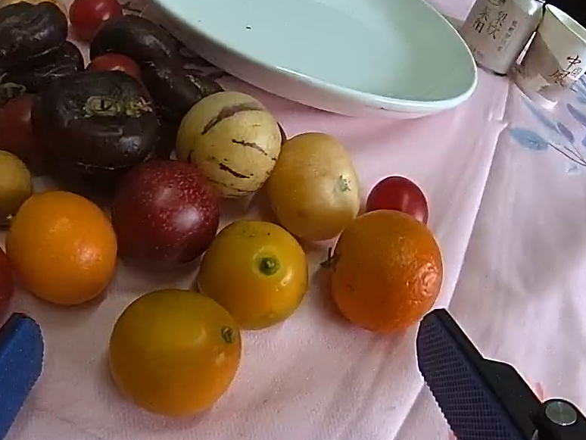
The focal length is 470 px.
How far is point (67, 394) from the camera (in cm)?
12.7
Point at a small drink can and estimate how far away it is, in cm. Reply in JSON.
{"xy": [504, 15], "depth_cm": 35.2}
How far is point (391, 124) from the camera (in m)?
0.272
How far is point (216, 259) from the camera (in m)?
0.150
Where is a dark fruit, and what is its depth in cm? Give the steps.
Position in the image: (163, 206)
Edges: (111, 213), (219, 213)
Span in the image = 219 - 111 = 108 px
Actual span ≈ 3.6 cm
Distance from the camera = focal length · actual span / span in the image = 470 · 3.6 / 108 = 15.7 cm
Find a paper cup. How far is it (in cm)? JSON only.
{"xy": [563, 49], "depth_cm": 33.1}
